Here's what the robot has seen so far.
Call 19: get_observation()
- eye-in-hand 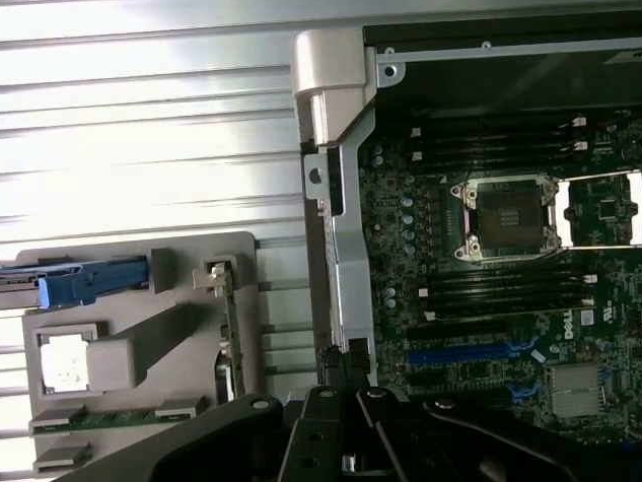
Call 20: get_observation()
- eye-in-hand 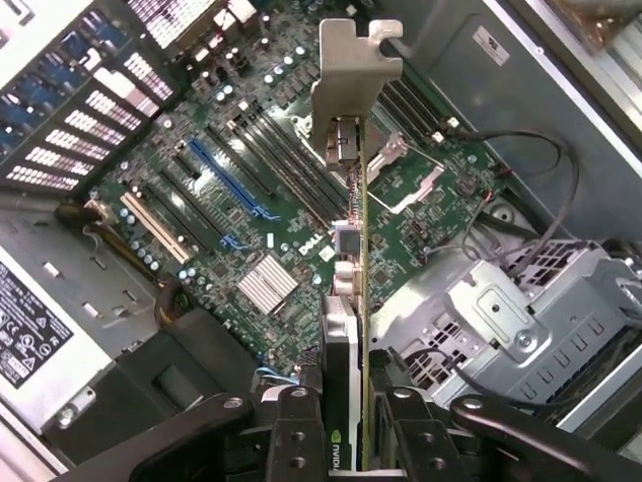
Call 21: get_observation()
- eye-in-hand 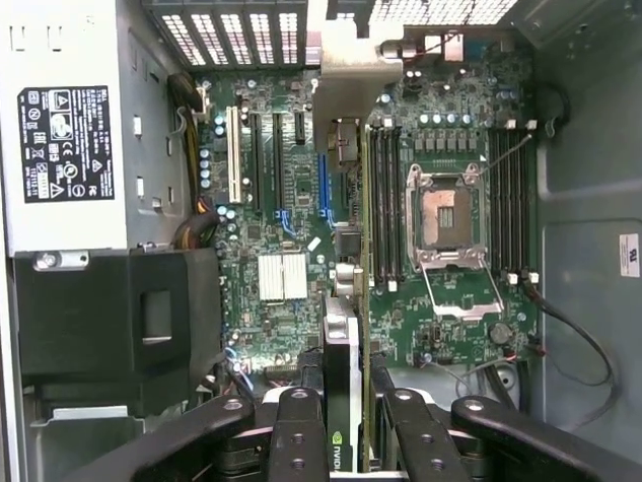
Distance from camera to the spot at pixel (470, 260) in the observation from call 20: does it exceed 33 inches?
no
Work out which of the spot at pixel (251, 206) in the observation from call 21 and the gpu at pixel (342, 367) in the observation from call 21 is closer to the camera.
It looks like the gpu at pixel (342, 367) in the observation from call 21 is nearer.
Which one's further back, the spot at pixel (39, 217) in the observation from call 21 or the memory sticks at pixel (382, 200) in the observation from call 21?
The memory sticks at pixel (382, 200) in the observation from call 21 is the farther one.
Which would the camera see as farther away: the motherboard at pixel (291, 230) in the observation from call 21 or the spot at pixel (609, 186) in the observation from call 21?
My answer is the motherboard at pixel (291, 230) in the observation from call 21.
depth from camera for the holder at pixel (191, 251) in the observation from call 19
The camera is 14.4 inches from the holder at pixel (191, 251) in the observation from call 19.
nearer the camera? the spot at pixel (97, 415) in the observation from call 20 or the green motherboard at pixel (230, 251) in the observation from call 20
The nearer one is the spot at pixel (97, 415) in the observation from call 20.
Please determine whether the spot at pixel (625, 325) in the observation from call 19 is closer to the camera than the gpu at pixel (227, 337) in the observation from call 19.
no
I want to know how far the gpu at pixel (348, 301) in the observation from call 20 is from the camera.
Its depth is about 5.9 inches.
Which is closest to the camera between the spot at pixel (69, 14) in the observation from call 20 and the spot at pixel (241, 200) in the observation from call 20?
The spot at pixel (69, 14) in the observation from call 20, it seems.
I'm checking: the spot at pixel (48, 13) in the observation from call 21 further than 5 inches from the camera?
yes
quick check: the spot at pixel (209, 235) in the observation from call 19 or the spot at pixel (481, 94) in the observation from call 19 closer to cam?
Closer: the spot at pixel (481, 94) in the observation from call 19
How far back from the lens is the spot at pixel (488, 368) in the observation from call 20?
Around 12.6 inches.
